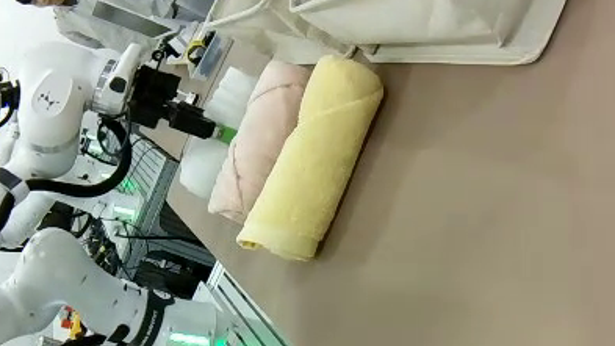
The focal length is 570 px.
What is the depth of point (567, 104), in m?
0.375
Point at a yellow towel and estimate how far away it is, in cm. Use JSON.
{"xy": [294, 210], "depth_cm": 55.9}
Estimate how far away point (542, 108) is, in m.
0.395
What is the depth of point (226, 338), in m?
1.053
